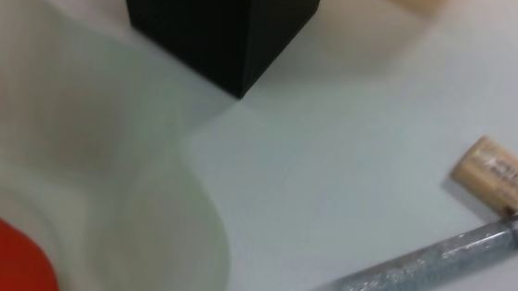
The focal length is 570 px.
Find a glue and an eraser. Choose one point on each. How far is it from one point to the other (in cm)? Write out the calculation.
Glue: pixel (426, 264), depth ≈ 23.8 cm
Eraser: pixel (496, 173), depth ≈ 25.9 cm
Difference in the image plane ≈ 5.2 cm
Depth difference = 25.9 − 23.8 = 2.1 cm
Distance = √(difference in the image plane² + depth difference²) = √(5.2² + 2.1²) = 5.6 cm
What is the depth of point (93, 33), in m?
0.221
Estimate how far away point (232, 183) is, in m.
0.261
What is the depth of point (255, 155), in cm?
26.8
